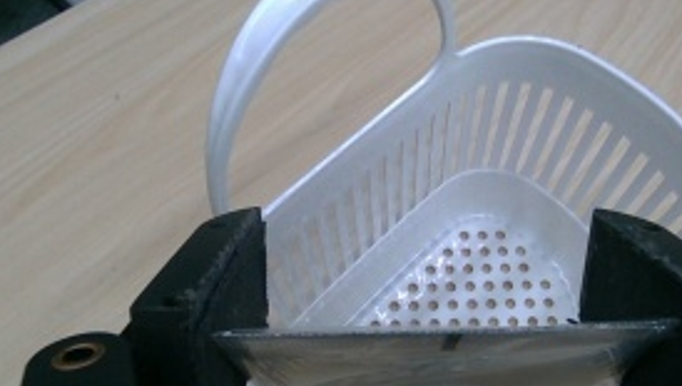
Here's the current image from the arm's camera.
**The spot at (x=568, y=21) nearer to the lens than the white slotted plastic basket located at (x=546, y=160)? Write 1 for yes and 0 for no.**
0

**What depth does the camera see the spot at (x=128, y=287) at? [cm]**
25.2 centimetres

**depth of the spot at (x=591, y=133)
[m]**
0.187 metres

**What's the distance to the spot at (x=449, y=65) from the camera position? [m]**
0.174 metres

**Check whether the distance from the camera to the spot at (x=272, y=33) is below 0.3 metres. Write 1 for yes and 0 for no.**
1

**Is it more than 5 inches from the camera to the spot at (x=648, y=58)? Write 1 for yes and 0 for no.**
1

